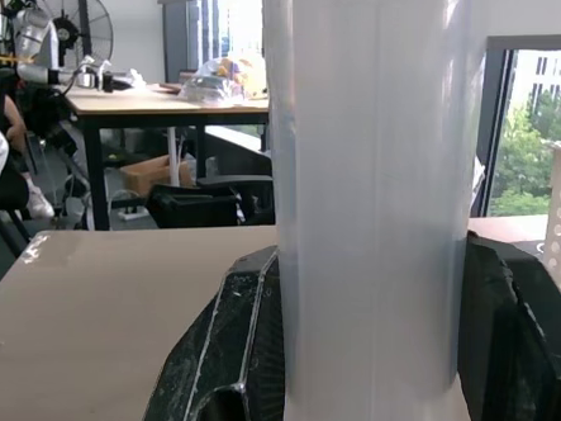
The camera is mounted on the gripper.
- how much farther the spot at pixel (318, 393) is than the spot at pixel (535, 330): 2.4 centimeters
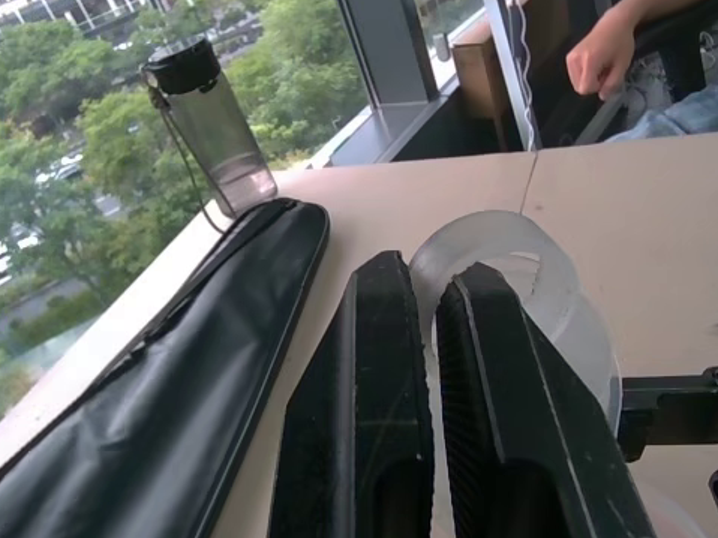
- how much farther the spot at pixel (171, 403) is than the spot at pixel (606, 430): 32.6 centimeters
